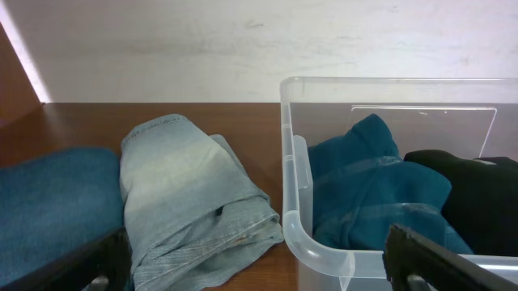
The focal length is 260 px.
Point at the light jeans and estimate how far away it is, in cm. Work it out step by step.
Pixel: (202, 218)
Endpoints: (124, 210), (261, 191)
Apparent span = √((261 - 124)² + (210 - 191)²) = 138 px
True span ≈ 14.9 cm
Distance from the camera = focal length · true span / apparent span = 260 · 14.9 / 138 = 28.1 cm
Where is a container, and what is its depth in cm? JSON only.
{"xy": [450, 115], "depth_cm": 35.7}
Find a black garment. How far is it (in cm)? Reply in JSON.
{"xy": [479, 211], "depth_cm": 23.8}
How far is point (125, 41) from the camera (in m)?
0.563
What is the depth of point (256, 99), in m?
0.621
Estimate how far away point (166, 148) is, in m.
0.354
